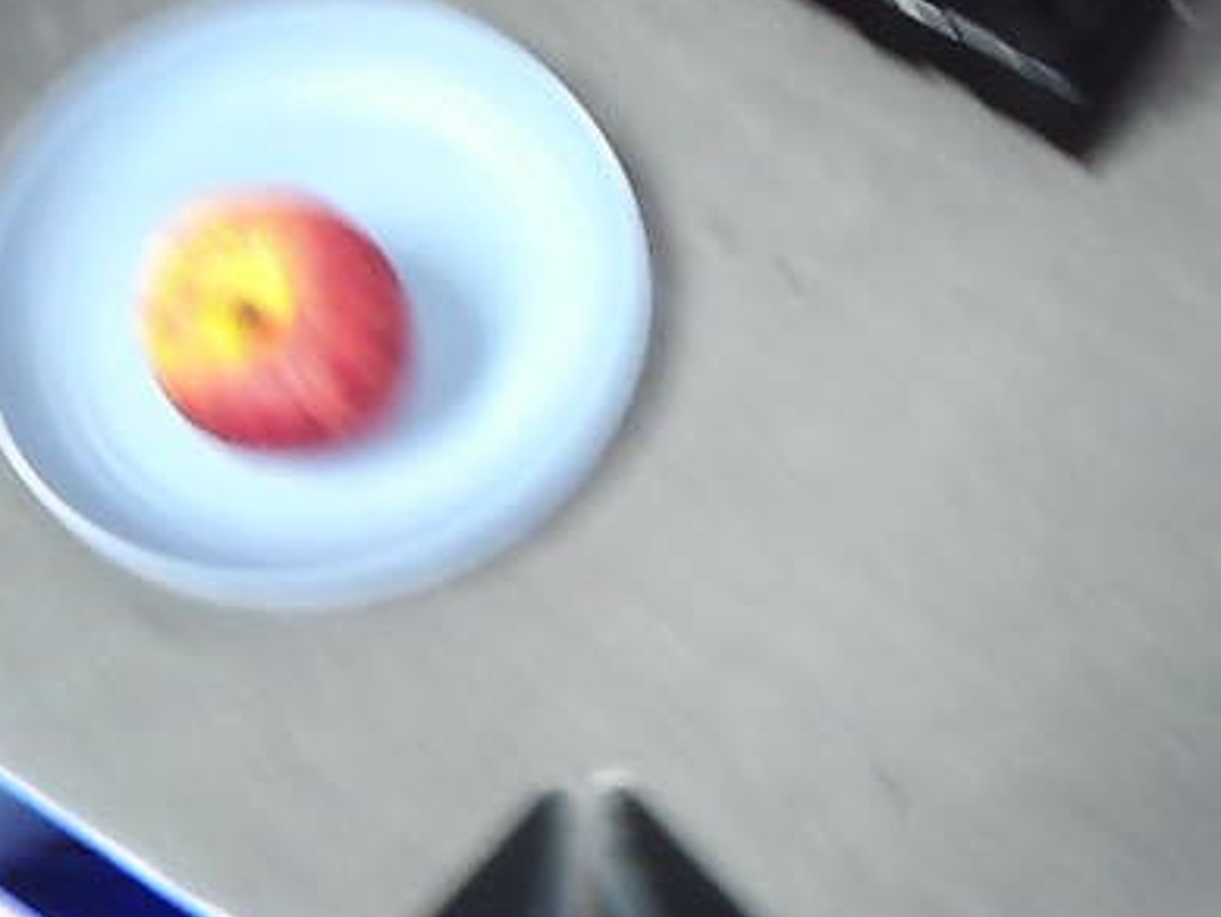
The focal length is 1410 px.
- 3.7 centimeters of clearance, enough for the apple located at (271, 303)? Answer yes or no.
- no
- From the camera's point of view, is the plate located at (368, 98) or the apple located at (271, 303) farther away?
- the plate
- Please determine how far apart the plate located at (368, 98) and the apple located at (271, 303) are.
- 12.0 centimeters
